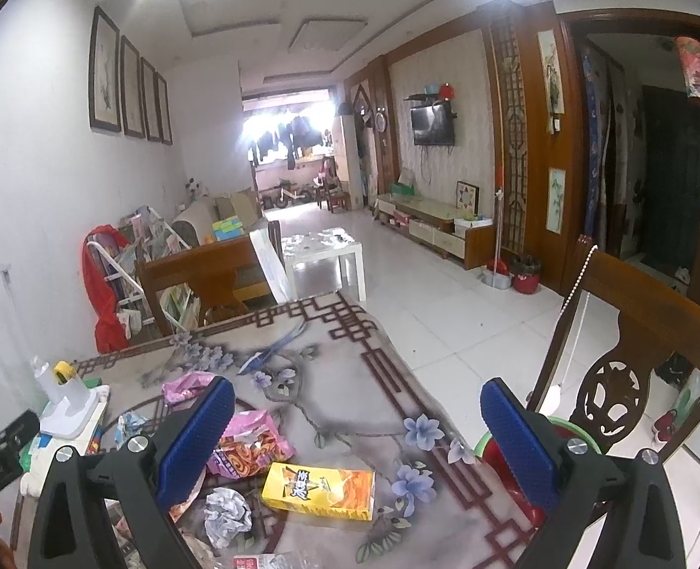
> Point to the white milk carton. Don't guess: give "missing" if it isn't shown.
missing
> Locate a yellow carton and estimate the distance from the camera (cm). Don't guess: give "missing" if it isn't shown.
319,490, 29 cm
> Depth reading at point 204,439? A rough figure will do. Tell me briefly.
Maybe 8 cm.
